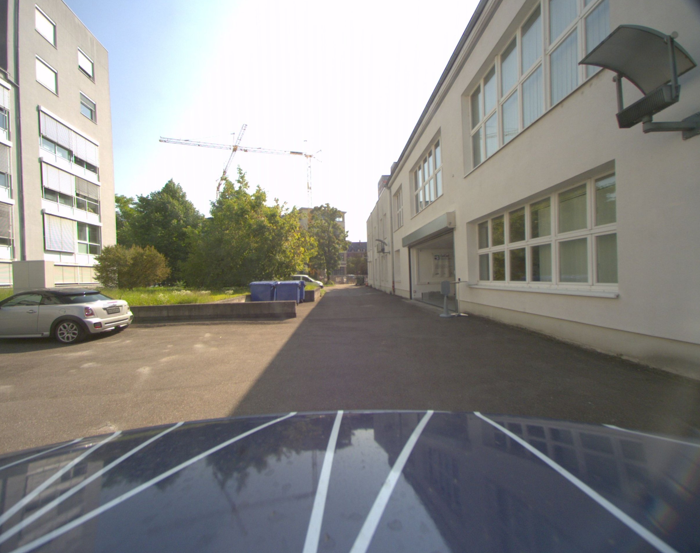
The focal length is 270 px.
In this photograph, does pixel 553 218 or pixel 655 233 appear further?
pixel 553 218

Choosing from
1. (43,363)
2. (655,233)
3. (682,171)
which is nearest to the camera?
(682,171)

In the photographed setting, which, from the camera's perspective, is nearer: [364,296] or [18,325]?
[18,325]

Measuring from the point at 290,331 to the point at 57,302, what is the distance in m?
5.88

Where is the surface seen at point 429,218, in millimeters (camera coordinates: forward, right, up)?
(12413, 3656, 2663)

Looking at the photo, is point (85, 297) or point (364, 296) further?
point (364, 296)

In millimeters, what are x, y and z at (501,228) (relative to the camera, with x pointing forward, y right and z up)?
(8446, 4684, 1503)

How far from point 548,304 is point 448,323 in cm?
304

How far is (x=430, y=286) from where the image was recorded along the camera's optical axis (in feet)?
53.2

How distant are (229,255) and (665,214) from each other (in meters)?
18.2

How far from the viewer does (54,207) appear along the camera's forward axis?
15.9 meters

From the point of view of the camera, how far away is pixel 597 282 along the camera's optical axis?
494cm

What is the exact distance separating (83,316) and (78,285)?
1603 cm

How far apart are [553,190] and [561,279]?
1.82 m

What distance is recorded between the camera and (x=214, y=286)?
16783mm

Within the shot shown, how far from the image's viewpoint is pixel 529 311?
613cm

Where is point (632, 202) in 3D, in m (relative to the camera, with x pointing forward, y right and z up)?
(4.00, 4.07, 1.07)

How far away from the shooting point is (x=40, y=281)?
29.5ft

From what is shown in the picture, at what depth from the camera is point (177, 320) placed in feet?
29.1

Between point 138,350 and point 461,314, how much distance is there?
9.74 m

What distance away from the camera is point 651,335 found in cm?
380

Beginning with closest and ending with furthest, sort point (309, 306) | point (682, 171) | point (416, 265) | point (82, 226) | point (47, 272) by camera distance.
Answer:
point (682, 171) → point (47, 272) → point (309, 306) → point (416, 265) → point (82, 226)

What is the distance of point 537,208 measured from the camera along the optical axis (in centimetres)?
668
